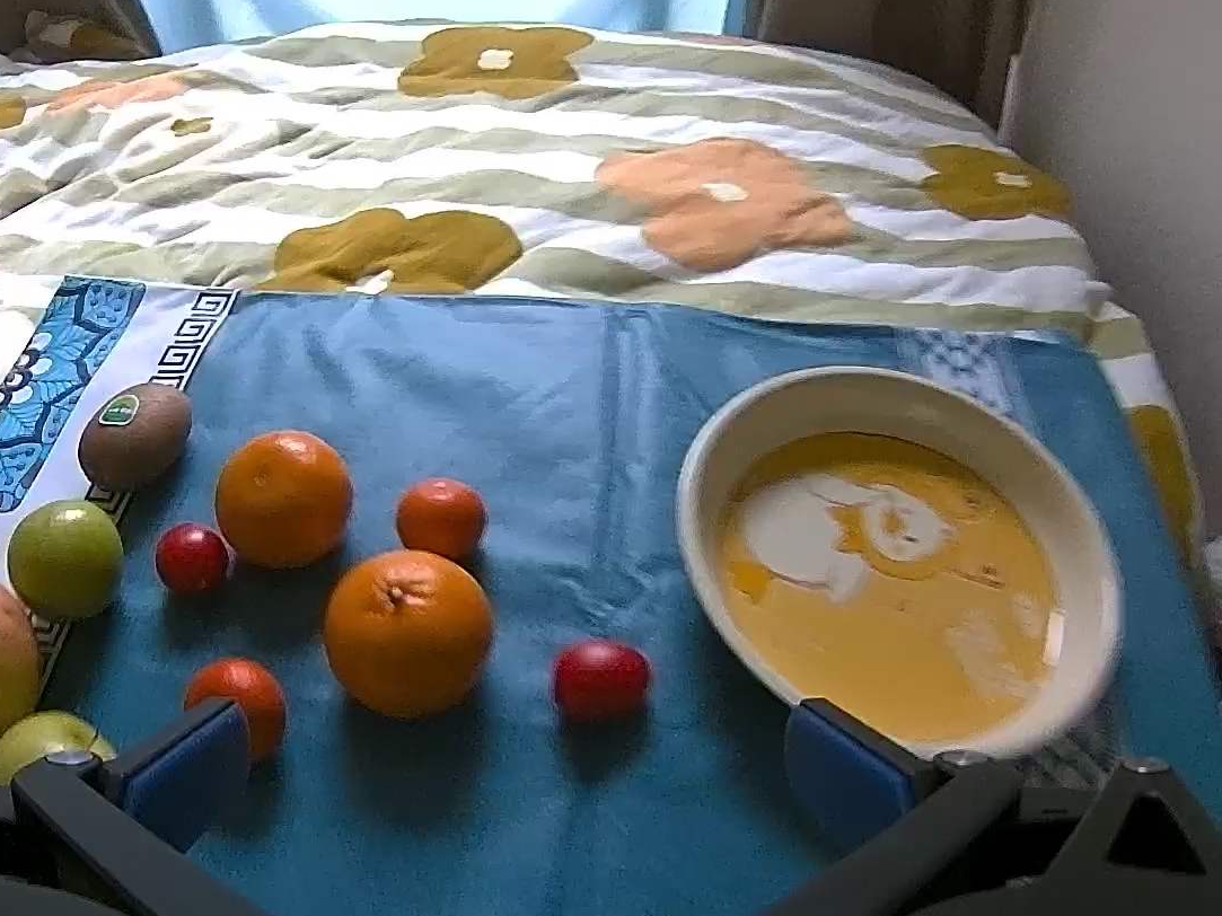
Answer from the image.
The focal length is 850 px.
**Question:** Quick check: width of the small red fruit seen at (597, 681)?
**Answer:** ~0.035m

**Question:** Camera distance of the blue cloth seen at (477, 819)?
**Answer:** ~0.285m

